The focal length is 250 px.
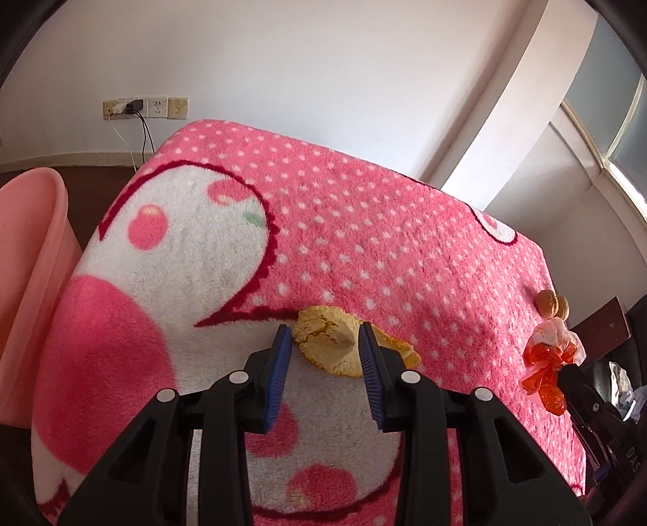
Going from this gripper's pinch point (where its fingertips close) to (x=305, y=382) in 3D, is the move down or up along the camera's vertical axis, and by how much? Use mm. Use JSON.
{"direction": "down", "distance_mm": 22}

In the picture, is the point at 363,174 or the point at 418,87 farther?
the point at 418,87

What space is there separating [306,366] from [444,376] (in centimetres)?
9.0

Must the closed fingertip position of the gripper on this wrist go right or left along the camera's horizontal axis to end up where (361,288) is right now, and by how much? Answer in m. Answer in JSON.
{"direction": "right", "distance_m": 0.024}

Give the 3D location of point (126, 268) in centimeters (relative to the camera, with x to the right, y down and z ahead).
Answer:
(-11.2, 0.1, 10.8)

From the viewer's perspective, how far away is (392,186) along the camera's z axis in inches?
9.05

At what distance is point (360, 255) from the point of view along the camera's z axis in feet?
0.568

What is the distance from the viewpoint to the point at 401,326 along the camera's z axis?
149mm

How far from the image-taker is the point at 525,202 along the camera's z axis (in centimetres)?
107.3

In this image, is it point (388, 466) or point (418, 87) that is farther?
point (418, 87)

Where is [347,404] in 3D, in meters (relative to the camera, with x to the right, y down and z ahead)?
(0.012, 0.069, 0.112)

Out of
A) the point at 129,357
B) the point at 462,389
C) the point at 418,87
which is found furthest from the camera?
the point at 418,87

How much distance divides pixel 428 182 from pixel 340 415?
3.317 feet

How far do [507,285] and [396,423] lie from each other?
0.775 ft

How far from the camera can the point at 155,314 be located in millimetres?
105

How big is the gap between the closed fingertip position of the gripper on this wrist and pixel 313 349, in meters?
0.014

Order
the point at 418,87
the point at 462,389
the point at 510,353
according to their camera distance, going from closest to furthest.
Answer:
the point at 462,389, the point at 510,353, the point at 418,87

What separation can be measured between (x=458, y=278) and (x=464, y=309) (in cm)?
3.0

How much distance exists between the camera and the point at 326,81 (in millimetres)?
626

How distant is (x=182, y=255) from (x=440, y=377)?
17.5cm

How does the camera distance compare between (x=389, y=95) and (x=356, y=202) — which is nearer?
(x=356, y=202)

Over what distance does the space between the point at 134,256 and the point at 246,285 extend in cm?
7.2

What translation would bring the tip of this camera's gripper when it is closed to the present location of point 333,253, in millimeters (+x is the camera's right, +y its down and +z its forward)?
(6, -43, 35)

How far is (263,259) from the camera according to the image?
0.484 feet

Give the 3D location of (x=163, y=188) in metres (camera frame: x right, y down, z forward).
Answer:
(-0.112, -0.055, 0.141)

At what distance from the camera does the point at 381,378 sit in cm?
7.9

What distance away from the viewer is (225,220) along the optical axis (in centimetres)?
15.2
